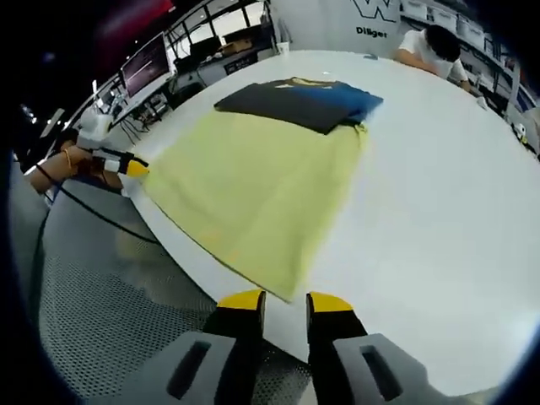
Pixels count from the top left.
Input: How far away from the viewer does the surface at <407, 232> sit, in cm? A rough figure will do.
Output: Estimated at 14 cm.
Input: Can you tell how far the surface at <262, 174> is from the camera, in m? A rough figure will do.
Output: It's about 0.21 m away.
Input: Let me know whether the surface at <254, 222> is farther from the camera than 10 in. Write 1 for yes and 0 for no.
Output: 0
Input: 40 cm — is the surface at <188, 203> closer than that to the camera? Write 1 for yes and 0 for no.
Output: 1
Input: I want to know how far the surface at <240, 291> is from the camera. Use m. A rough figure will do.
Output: It's about 0.15 m away.
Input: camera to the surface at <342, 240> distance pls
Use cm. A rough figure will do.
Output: Somewhere near 15 cm.
